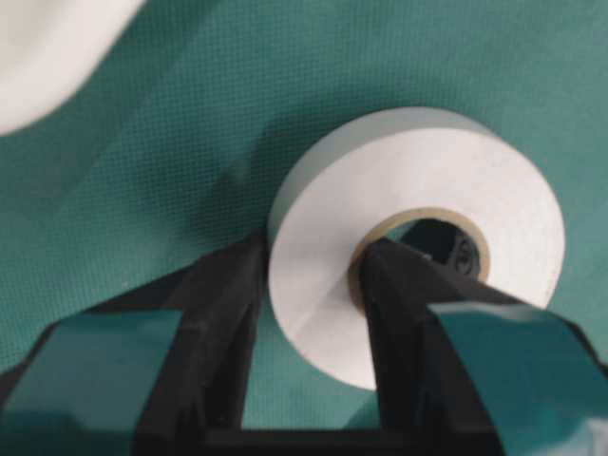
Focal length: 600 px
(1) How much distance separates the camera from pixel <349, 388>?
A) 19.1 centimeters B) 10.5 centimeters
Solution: A)
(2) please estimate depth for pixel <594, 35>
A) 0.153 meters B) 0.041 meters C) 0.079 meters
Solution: A)
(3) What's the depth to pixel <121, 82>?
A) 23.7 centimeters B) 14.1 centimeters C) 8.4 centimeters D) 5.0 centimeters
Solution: B)
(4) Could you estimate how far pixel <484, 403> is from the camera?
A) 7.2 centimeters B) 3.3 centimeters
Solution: A)
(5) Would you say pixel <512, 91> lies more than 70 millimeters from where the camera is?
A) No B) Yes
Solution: B)
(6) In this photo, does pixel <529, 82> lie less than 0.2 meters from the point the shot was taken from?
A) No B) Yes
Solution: B)
